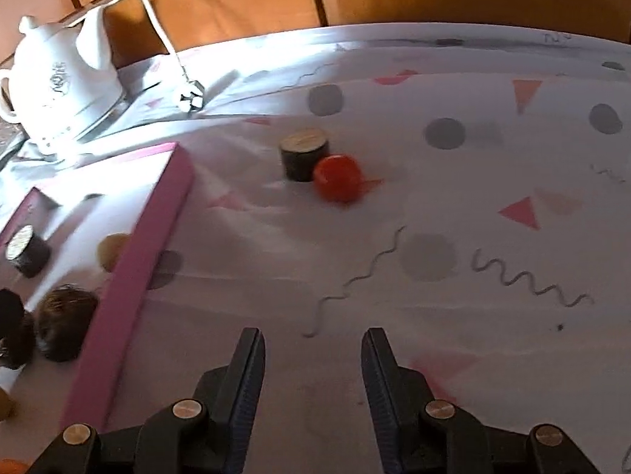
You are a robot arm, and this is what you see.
### Pushing the red fruit at x=338, y=180 over toward the small cylinder at x=28, y=251: right or left, camera view?
Left

### Swinging the camera left or right: which one points it more away from the small cylinder at x=28, y=251?
Right

### If the camera had to face the pink-edged tray at x=133, y=194 squarely, which way would it rotate, left or right?
Left

### If the camera pans left, will the pink-edged tray at x=133, y=194 drift toward the middle of the frame?
Yes

